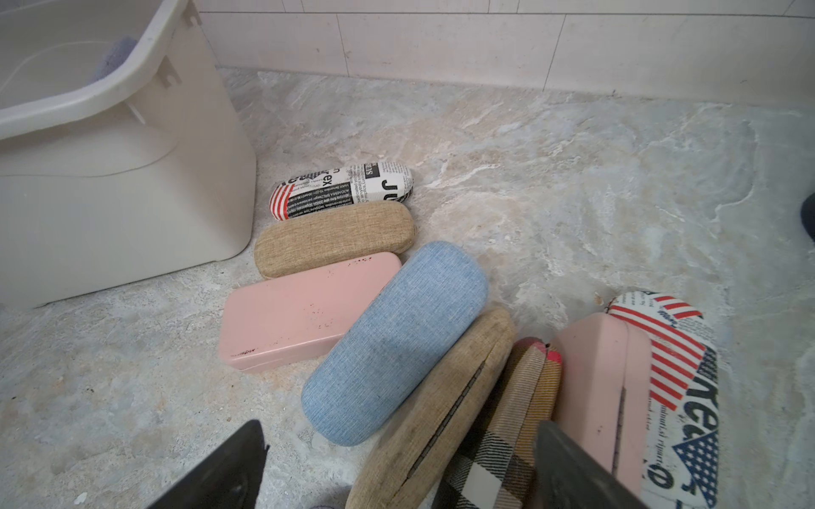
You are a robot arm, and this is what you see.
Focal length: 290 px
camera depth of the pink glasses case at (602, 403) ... 0.15 metres
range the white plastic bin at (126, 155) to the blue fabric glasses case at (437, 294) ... 0.24 metres
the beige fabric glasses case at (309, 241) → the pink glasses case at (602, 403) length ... 0.24 metres
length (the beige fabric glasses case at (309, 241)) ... 0.16 metres
